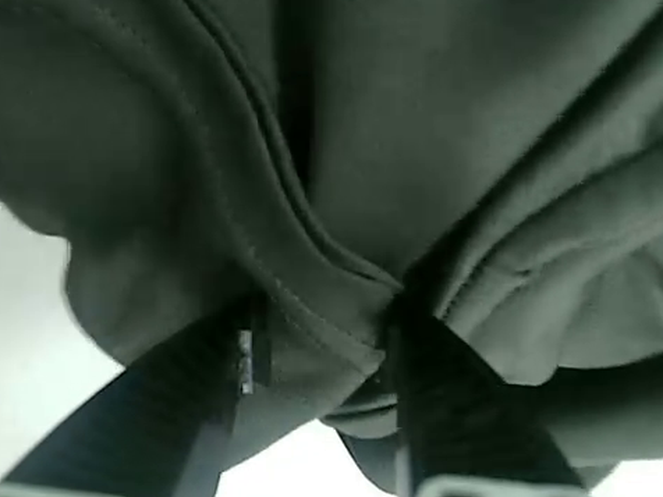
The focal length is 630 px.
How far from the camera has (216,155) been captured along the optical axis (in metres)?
0.12

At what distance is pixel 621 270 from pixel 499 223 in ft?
0.09

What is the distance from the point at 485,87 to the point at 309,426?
0.09m

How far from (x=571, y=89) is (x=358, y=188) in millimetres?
42

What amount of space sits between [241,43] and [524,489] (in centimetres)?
8.6

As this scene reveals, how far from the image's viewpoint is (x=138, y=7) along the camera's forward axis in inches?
4.33

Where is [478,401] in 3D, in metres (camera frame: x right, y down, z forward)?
(0.023, 0.024, 0.099)

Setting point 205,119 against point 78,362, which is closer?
point 205,119

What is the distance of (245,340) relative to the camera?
12.2 centimetres

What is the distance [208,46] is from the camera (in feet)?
0.37

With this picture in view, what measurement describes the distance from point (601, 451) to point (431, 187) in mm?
63

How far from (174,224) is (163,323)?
0.074ft

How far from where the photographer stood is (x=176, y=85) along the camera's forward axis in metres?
0.12

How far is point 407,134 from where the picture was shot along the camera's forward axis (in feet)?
0.38

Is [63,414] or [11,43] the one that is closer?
[11,43]

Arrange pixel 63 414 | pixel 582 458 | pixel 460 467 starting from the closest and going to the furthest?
pixel 460 467, pixel 582 458, pixel 63 414

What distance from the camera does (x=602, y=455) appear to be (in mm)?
129

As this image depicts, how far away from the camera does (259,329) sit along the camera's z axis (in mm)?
126

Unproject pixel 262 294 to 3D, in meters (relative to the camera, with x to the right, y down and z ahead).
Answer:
(-0.014, 0.009, 0.130)

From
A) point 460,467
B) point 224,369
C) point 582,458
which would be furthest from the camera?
point 582,458

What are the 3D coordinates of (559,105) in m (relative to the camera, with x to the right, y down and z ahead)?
(0.041, -0.026, 0.115)

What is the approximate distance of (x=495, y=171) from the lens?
0.12m

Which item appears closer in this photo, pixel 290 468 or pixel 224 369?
pixel 224 369
